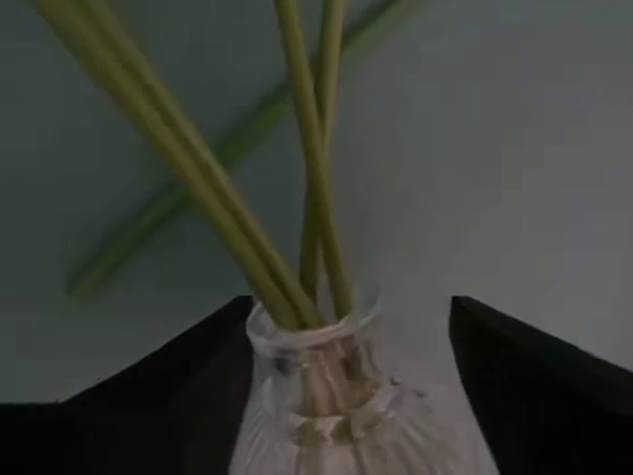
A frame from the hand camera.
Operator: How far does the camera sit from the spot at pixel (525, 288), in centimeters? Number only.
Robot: 14.8
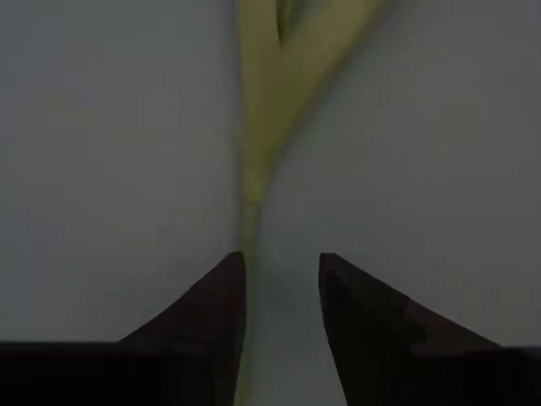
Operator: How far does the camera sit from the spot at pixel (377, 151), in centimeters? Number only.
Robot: 11.6
